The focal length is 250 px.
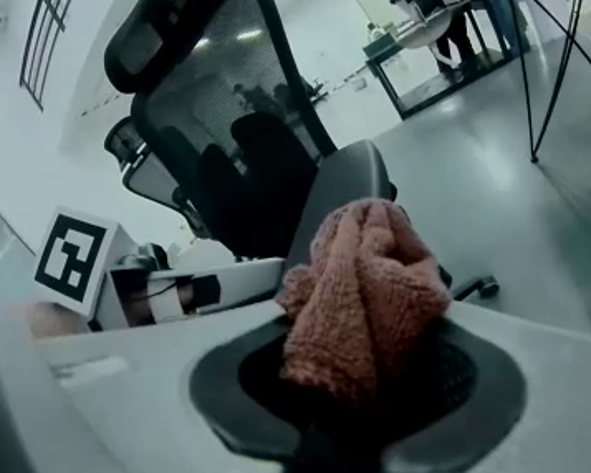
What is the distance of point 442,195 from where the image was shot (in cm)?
95.1

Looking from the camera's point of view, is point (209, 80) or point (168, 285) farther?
point (209, 80)

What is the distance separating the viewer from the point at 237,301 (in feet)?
0.61

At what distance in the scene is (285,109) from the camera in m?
0.41

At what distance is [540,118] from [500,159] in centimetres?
32.0

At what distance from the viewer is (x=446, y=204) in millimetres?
912

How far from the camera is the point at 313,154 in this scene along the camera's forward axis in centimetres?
44.4

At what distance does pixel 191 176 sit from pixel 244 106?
250 mm

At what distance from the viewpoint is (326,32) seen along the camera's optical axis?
16.071 ft

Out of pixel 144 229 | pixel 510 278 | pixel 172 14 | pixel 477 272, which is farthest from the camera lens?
pixel 144 229

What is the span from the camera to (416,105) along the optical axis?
4.932ft

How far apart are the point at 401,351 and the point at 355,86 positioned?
222.12 inches

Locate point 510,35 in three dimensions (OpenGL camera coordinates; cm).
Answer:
(138.9, 129.4, -89.9)

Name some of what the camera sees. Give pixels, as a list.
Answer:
- bunched reddish cloth [358, 293]

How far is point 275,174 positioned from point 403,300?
46.4 cm

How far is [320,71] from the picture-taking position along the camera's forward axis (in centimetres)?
559.8

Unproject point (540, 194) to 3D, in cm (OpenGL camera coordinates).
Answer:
(81.8, 9.5, -58.9)
